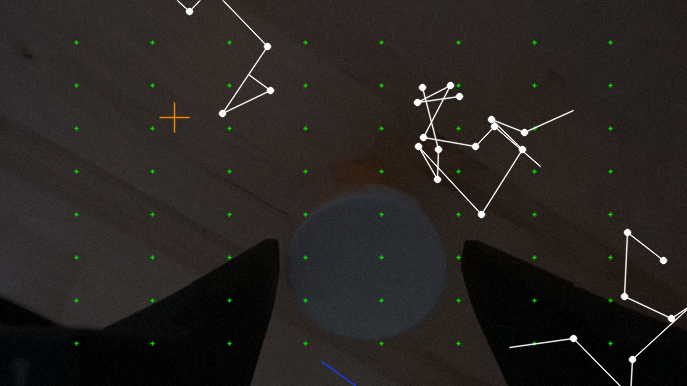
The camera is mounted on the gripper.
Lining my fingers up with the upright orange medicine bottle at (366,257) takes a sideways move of 0.4 cm to the left.
